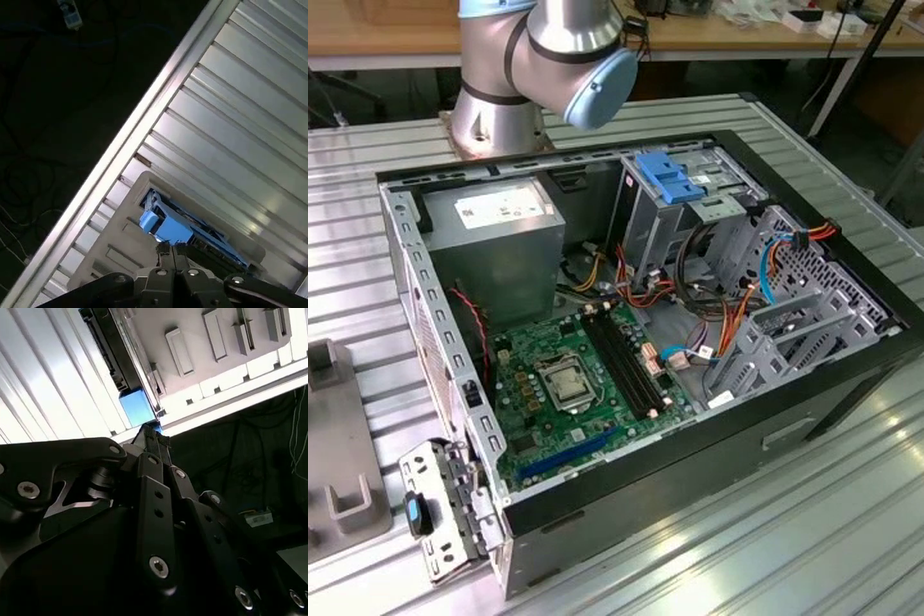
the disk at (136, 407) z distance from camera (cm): 19.7
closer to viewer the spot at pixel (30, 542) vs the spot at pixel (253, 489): spot at pixel (30, 542)
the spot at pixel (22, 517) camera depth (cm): 6.6
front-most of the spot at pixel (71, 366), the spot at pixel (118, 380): spot at pixel (118, 380)
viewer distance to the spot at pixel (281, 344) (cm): 31.8
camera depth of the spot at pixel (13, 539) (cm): 6.6
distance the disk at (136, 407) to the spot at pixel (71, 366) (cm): 18.2
